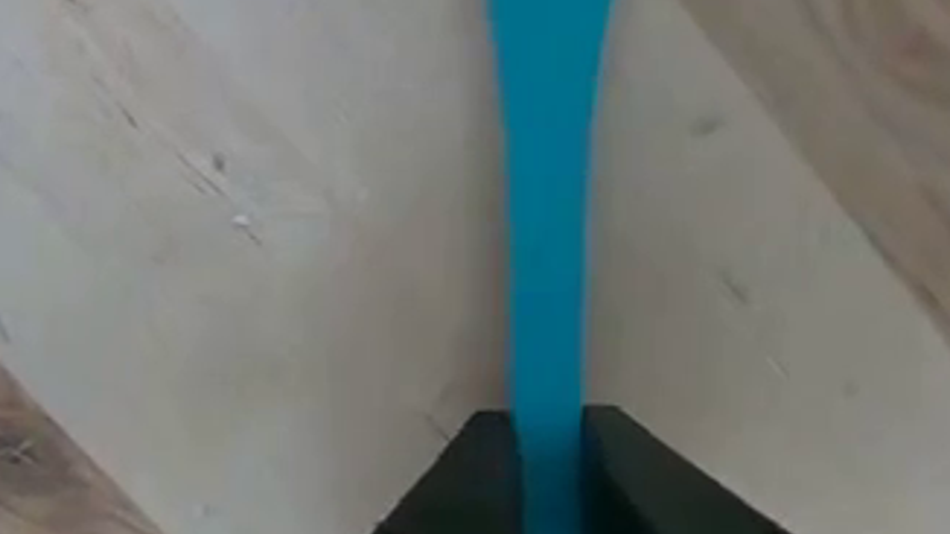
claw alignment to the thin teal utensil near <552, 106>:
left: 0 centimeters and up: 4 centimeters
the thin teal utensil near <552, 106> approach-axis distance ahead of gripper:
1 centimeter
